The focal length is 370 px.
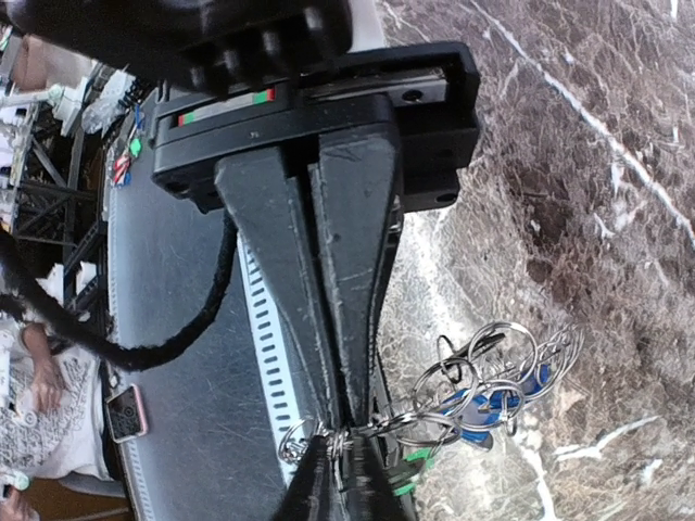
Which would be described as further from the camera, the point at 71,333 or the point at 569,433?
the point at 569,433

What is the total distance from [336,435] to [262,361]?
0.255 metres

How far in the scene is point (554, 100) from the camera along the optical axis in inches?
8.40

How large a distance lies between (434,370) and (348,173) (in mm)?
192

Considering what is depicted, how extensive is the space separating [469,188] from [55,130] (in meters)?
4.155

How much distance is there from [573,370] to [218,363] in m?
0.330

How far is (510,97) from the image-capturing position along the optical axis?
23.3 centimetres

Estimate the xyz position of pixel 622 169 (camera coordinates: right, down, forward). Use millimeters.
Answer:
(182, -58, 184)

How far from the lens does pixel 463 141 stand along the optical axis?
0.108 metres

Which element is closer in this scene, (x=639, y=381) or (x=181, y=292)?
(x=639, y=381)

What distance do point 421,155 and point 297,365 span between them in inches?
9.46

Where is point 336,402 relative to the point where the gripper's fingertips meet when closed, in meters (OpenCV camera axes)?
(-0.001, -0.015, 0.001)

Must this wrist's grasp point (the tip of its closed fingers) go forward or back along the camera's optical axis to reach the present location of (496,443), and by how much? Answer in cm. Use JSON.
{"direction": "forward", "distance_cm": 11.7}

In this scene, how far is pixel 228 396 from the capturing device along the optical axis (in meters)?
0.359

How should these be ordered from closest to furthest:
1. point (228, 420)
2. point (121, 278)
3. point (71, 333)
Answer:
point (71, 333) → point (228, 420) → point (121, 278)

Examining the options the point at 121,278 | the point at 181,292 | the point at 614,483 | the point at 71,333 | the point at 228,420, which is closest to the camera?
the point at 71,333

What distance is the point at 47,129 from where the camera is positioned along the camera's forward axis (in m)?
2.790

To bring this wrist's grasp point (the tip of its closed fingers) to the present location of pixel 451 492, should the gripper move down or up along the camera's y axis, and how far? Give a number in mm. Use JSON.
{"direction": "down", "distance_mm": 112}

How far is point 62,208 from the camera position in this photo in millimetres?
2765

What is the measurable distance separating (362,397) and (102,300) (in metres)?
0.675

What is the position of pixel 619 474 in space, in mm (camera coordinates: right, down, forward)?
(177, 133, 159)

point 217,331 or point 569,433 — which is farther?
point 217,331

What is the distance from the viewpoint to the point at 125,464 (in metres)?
0.508

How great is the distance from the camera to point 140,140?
1.910 ft

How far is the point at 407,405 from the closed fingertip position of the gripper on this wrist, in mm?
175

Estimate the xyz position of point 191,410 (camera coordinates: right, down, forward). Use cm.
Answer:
(-17.3, 17.7, 39.6)

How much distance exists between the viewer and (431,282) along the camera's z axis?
0.255 meters
